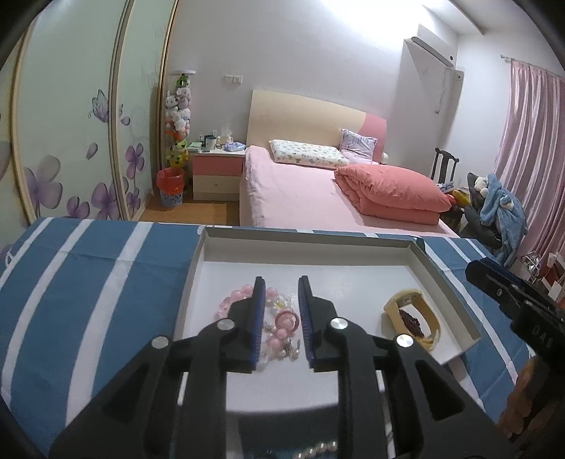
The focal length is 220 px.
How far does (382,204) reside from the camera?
110.1 centimetres

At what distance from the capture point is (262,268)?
0.858ft

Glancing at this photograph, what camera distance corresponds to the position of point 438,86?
180.7cm

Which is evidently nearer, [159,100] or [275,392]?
[275,392]

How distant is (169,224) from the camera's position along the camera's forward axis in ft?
1.002

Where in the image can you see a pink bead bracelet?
(281, 320)

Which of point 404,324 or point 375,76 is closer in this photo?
point 404,324

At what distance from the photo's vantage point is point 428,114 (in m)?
2.026

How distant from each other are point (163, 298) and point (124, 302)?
0.155 ft

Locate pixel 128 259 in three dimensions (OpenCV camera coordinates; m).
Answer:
(-0.198, 0.038, 0.228)

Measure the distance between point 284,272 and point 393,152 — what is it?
261.2 centimetres

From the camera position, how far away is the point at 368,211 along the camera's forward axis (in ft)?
3.751

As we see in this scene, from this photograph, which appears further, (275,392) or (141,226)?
(141,226)

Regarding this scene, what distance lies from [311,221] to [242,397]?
0.904 metres

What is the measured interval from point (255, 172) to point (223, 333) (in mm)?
1414

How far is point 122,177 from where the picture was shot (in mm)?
1141

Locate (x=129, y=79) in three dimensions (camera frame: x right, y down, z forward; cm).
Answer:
(-100.8, -99.6, 89.8)

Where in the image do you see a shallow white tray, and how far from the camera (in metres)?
(446, 281), 0.235 metres

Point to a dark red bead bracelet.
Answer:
[411, 321]

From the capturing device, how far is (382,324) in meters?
0.210

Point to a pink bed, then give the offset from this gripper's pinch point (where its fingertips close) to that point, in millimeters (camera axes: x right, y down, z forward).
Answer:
(317, 198), offset (207, -219, 1093)
